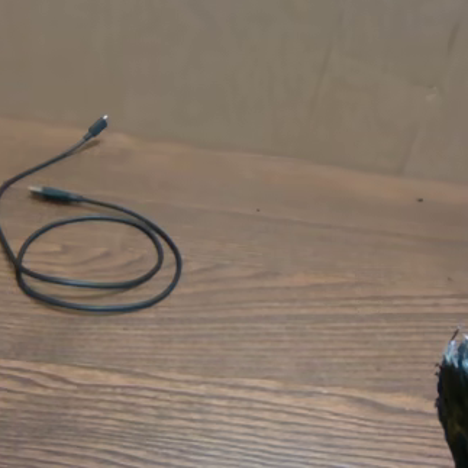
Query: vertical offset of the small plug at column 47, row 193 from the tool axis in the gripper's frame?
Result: down: 11.1 cm
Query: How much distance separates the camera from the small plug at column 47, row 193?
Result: 44.5 cm
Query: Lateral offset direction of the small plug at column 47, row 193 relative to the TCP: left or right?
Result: left
